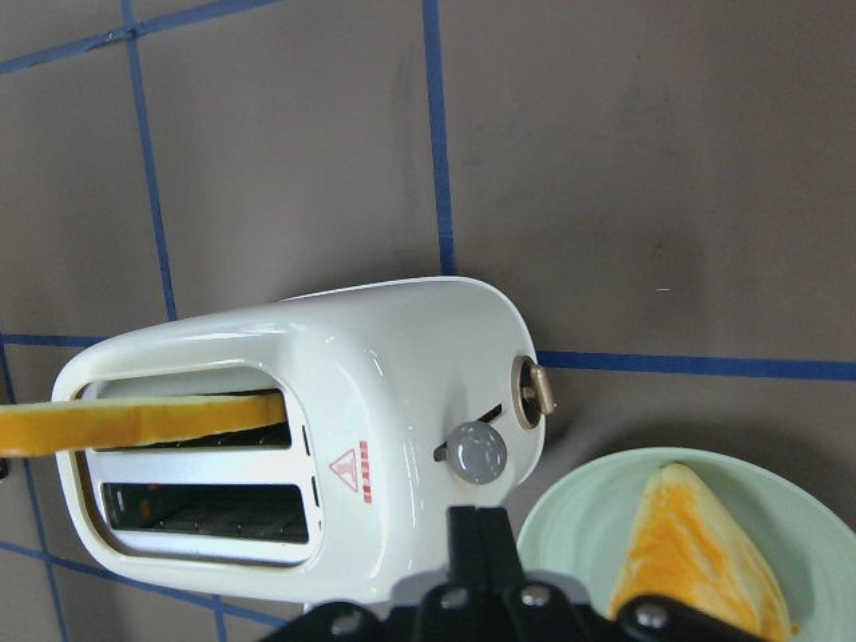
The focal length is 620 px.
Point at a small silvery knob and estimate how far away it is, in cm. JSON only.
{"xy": [476, 454], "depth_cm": 23.8}
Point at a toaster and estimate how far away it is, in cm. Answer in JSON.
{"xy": [411, 387], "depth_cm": 24.2}
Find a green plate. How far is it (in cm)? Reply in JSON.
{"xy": [575, 534], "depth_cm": 38.5}
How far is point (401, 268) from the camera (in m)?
0.40
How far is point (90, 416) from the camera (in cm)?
22.0
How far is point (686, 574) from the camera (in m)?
0.32
